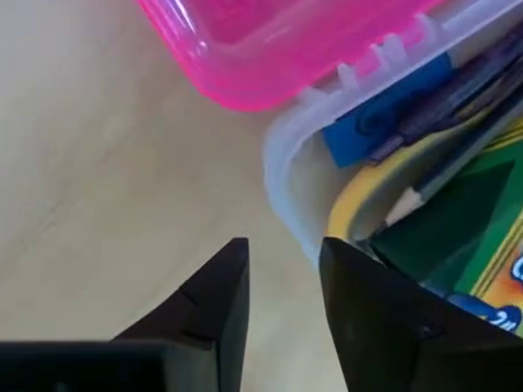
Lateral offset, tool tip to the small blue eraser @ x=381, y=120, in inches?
Right by 1.4 inches.
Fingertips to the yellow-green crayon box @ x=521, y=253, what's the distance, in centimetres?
7.0 centimetres.
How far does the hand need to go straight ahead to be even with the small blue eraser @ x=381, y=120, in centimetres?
4.1 centimetres.
